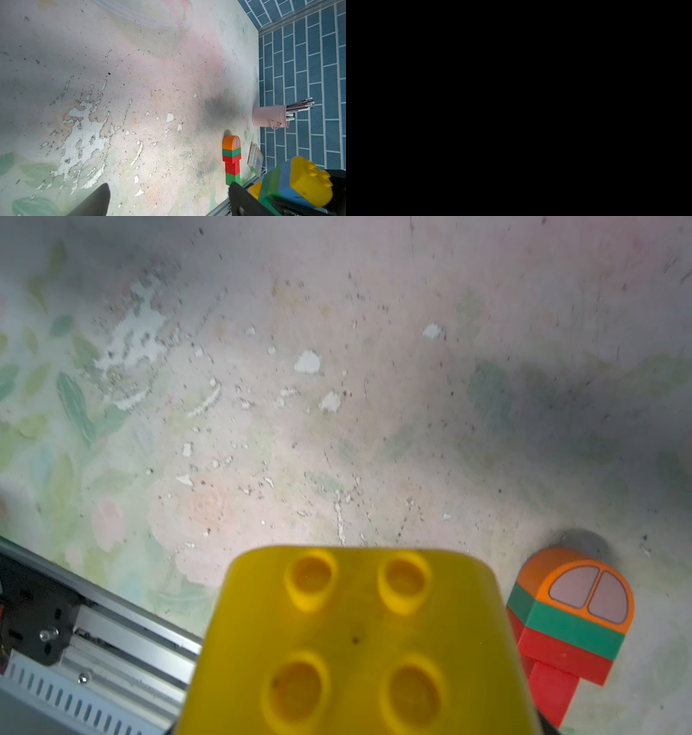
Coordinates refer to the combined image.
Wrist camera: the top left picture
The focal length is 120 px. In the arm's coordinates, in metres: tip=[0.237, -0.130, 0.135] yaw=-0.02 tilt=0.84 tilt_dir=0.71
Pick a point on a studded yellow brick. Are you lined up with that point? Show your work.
Studded yellow brick: pixel (308, 183)
Going straight down, the gripper lands at: (118, 153)
Offset right in the image ≈ 0.183 m
Offset up in the image ≈ -0.030 m
Image right, in the arm's axes = (cos(yaw), sin(yaw)) = (cos(-0.02), sin(-0.02)) = (1.000, -0.020)
Image up, in the arm's axes = (-sin(yaw), cos(yaw)) = (0.020, 1.000)
Move = offset right × image right + offset up × image up = 0.183 × (1.000, -0.020) + (-0.030) × (0.020, 1.000) = (0.182, -0.034) m
New position = tip + move = (0.237, -0.130) + (0.182, -0.034) = (0.419, -0.164) m
Length of the move = √(0.182² + (-0.034)²) = 0.185 m
Lined up (within 0.02 m)? 0.185 ≥ 0.02, so no
